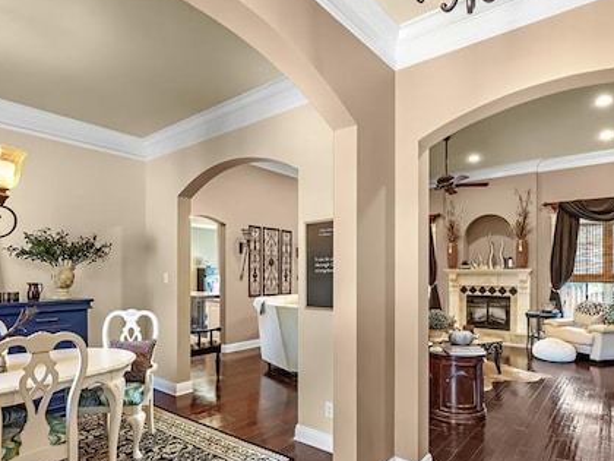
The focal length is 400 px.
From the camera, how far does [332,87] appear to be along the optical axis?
2.32m

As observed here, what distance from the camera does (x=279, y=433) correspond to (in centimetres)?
348

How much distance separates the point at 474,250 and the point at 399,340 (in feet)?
20.8

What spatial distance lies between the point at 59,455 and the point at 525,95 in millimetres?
3496

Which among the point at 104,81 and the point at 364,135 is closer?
the point at 364,135

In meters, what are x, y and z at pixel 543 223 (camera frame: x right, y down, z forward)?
(4.36, -0.13, 7.34)

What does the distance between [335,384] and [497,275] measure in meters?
6.27

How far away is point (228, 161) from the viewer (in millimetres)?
4240

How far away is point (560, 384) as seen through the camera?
4839 millimetres

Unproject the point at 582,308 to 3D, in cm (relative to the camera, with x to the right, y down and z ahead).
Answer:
(452, 127, 645)

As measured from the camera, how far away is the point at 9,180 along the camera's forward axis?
283cm

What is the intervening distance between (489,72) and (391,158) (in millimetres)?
789

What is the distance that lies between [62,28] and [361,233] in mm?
2488

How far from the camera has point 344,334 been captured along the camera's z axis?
2.49 meters

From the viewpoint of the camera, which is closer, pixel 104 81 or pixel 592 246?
pixel 104 81

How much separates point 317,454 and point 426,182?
2.23 meters

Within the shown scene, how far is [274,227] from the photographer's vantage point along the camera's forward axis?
7850 millimetres

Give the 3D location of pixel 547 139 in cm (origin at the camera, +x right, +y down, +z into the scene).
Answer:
(359, -134, 596)

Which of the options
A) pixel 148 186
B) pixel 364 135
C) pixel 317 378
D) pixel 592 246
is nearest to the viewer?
pixel 364 135

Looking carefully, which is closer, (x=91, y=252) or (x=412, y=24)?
(x=412, y=24)

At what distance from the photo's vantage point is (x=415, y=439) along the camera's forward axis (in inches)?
105

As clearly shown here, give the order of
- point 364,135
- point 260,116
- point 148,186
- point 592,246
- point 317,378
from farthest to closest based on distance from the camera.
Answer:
point 592,246 → point 148,186 → point 260,116 → point 317,378 → point 364,135

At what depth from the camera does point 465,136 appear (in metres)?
5.93
